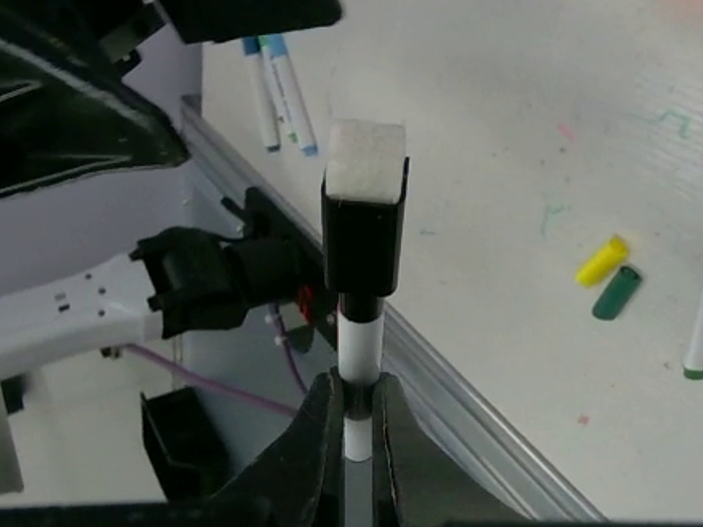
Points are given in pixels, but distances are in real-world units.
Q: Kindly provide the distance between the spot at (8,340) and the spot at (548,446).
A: 377 millimeters
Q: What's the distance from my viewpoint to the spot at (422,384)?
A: 493 millimeters
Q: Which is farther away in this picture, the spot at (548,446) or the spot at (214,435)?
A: the spot at (214,435)
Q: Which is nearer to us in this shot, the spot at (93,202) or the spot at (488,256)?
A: the spot at (488,256)
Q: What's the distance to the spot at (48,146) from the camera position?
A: 153 millimeters
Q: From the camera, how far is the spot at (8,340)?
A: 451 millimeters
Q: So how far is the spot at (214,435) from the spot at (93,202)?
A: 386 millimeters
